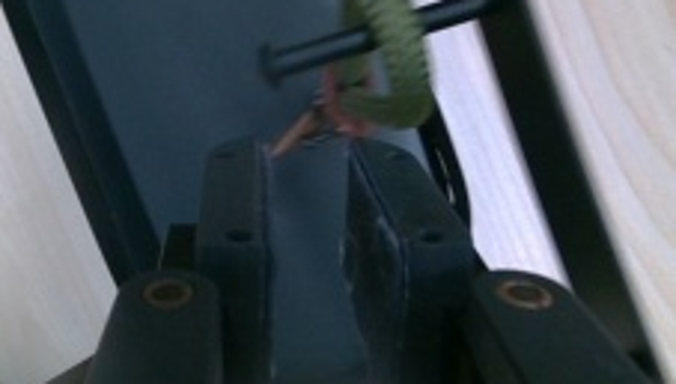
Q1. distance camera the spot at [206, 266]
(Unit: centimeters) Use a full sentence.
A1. The distance between the lens and the spot at [206, 266] is 7.5 cm.

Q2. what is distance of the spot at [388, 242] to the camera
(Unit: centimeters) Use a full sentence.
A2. The range from the camera to the spot at [388, 242] is 7.9 cm.

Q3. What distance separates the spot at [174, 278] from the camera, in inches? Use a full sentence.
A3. From the viewpoint of this photo, the spot at [174, 278] is 2.8 in away.

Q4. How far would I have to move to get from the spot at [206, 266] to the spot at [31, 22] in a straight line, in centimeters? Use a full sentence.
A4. From the spot at [206, 266] to the spot at [31, 22] it is 25.3 cm.

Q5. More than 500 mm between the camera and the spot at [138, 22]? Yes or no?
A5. No

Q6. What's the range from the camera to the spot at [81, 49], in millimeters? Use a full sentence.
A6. The distance between the lens and the spot at [81, 49] is 285 mm.

